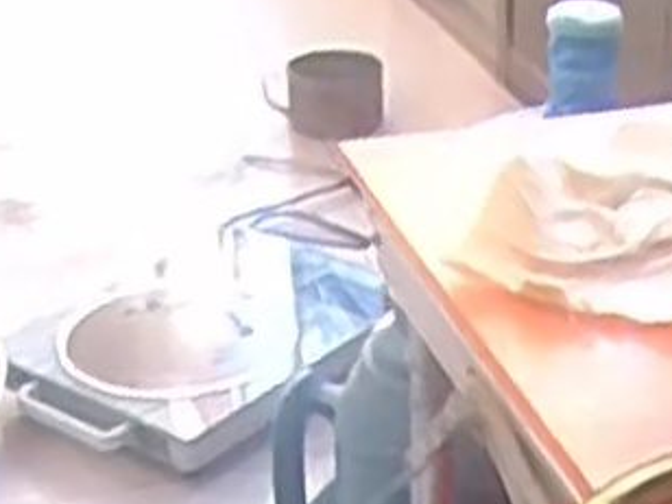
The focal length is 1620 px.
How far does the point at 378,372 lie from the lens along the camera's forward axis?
104.1cm

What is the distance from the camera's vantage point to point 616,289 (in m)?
0.671

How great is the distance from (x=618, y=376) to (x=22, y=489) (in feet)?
3.247

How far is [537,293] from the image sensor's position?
671 millimetres

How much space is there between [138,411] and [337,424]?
511mm

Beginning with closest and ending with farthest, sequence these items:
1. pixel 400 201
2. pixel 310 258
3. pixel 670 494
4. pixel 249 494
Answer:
1. pixel 670 494
2. pixel 400 201
3. pixel 249 494
4. pixel 310 258

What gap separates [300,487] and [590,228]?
1.449 ft

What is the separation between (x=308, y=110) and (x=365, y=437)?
39.95 inches

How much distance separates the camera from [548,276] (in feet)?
2.213

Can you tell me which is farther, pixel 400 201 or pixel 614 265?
pixel 400 201

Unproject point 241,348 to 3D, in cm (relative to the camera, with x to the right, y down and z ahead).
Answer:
(-8.8, 9.0, 153.9)

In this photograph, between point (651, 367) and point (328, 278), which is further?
point (328, 278)

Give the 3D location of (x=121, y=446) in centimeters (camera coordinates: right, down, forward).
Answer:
(-19.1, 17.4, 148.1)

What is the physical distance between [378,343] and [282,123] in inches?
43.97

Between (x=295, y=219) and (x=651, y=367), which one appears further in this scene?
(x=295, y=219)

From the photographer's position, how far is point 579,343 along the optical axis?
0.643 m

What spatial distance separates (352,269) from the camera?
1.820 meters

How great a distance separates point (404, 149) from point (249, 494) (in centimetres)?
70.8

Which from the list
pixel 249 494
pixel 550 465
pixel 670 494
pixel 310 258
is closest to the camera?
pixel 670 494

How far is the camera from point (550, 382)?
640 millimetres

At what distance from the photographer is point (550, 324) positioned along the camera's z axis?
2.150 ft

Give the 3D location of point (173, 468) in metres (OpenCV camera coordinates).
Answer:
(-0.146, 0.195, 1.484)

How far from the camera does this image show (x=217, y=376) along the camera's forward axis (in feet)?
4.985
